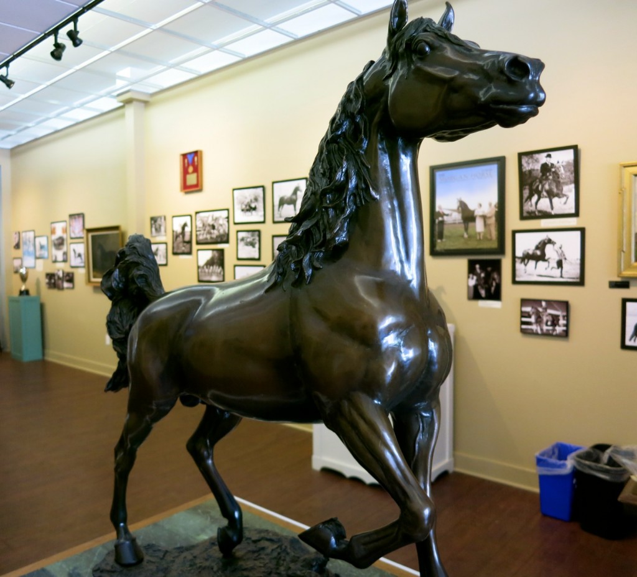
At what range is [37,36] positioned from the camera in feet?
14.4

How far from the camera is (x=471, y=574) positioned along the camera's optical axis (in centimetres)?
232

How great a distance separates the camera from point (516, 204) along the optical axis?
332cm

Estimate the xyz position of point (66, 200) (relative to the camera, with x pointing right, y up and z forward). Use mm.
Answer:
(-3691, 1291, 7742)

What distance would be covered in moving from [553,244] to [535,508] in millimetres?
1549

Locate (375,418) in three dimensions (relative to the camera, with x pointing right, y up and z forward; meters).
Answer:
(0.12, -0.26, 1.07)

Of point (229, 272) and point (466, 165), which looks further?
point (229, 272)

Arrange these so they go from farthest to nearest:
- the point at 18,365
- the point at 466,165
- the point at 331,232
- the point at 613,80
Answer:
1. the point at 18,365
2. the point at 466,165
3. the point at 613,80
4. the point at 331,232

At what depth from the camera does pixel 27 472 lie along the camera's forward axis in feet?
11.6

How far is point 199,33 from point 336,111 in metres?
3.83

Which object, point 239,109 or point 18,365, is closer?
point 239,109

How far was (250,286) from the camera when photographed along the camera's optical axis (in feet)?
4.42

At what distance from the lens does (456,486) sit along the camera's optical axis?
335 centimetres

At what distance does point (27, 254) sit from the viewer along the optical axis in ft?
29.4

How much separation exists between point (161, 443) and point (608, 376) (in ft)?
10.4

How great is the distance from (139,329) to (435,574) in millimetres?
1017

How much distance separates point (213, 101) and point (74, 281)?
12.6ft

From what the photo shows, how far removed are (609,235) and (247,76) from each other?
3.51 meters

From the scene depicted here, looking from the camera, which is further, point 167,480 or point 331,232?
point 167,480

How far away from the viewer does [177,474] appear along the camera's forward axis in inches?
137

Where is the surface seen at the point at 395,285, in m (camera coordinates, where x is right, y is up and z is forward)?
(0.17, 0.01, 1.13)

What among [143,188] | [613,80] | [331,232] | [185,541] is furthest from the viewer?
[143,188]

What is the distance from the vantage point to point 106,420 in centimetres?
478
